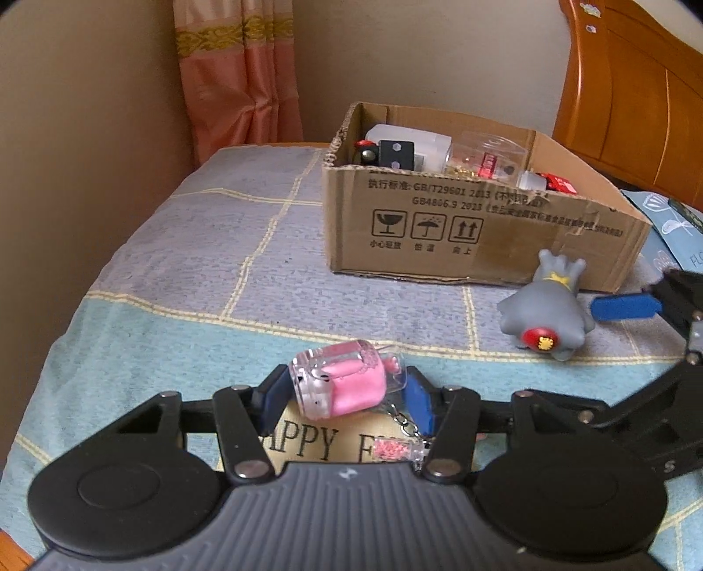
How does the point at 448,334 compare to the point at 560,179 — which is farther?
the point at 560,179

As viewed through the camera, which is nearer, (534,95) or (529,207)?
(529,207)

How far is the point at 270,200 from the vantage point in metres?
0.298

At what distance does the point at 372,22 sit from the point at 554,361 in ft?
2.911

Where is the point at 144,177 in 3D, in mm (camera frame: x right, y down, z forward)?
(-376, -219, 494)

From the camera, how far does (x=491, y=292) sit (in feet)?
0.722

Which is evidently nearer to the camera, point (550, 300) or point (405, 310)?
point (550, 300)

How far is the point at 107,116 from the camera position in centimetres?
35.3

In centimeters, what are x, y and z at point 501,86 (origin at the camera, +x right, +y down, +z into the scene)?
(43.2, -58.6, 70.7)

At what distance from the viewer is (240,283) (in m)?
0.217

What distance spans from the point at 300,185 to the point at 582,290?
28.6cm

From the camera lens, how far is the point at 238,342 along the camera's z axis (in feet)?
0.602

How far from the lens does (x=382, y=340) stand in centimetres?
18.8

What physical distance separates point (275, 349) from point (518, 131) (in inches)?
15.82

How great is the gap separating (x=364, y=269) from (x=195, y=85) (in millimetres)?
566

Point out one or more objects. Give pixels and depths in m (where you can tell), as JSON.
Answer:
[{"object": "wooden headboard", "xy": [636, 88]}, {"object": "cardboard box", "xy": [439, 229], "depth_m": 0.194}, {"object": "pink curtain", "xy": [237, 74], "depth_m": 0.482}, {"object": "grey figurine", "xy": [547, 314], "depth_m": 0.155}, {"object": "bedspread", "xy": [175, 263], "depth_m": 0.226}]

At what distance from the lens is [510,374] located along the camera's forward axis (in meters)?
0.171

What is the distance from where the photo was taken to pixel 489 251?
20.2 centimetres
